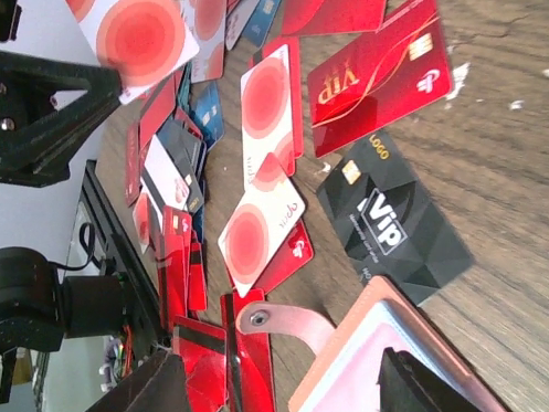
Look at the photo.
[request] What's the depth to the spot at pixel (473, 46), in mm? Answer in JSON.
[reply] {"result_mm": 176}
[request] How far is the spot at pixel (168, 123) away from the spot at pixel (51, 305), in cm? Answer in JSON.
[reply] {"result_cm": 19.5}
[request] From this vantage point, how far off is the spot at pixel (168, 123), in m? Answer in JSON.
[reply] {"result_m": 0.394}
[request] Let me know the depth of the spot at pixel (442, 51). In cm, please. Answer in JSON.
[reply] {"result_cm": 18.7}
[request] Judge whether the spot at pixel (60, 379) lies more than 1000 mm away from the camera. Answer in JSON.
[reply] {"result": false}
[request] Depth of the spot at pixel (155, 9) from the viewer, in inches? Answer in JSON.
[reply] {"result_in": 9.6}
